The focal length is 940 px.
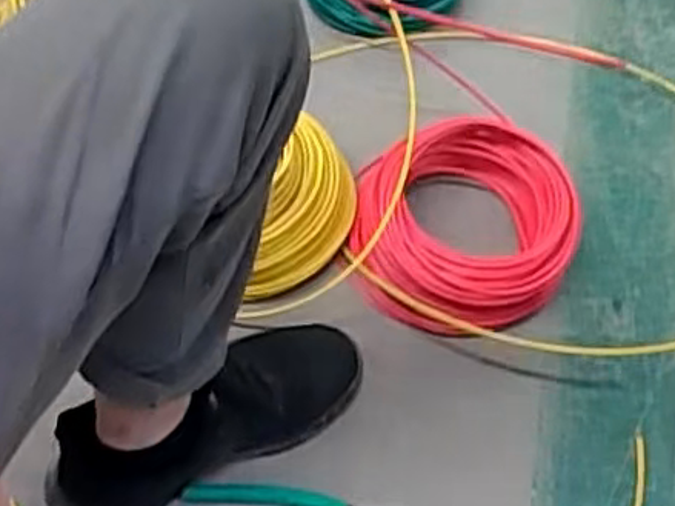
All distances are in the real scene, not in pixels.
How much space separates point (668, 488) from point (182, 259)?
20.23 inches

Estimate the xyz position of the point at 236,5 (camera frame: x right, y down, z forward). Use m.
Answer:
(-0.042, -0.102, 0.387)

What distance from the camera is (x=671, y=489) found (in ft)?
2.658

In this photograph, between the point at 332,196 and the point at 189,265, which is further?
the point at 332,196

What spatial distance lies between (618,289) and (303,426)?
1.099 feet

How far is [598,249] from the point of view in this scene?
0.919m

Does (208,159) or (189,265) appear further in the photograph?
(189,265)

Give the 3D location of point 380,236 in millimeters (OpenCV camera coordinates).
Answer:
(38, -15, 833)

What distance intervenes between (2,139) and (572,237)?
57.6 centimetres

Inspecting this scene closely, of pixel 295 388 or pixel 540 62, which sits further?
pixel 540 62

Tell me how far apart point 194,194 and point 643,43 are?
2.510 feet

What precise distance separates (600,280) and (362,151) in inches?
11.80

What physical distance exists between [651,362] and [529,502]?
0.180 m

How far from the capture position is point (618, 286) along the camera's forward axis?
2.973 feet

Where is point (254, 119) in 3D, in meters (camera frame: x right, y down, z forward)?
(-0.038, -0.061, 0.429)

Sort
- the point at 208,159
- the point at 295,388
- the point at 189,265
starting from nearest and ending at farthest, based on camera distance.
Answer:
1. the point at 208,159
2. the point at 189,265
3. the point at 295,388

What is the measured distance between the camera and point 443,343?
86.9cm

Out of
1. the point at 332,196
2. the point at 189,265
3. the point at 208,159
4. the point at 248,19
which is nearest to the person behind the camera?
the point at 248,19

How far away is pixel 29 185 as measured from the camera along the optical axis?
410 millimetres

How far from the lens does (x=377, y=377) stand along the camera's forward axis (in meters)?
0.859

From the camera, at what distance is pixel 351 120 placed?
105.1cm

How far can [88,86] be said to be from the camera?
0.394 metres

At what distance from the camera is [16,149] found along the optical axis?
0.406 meters
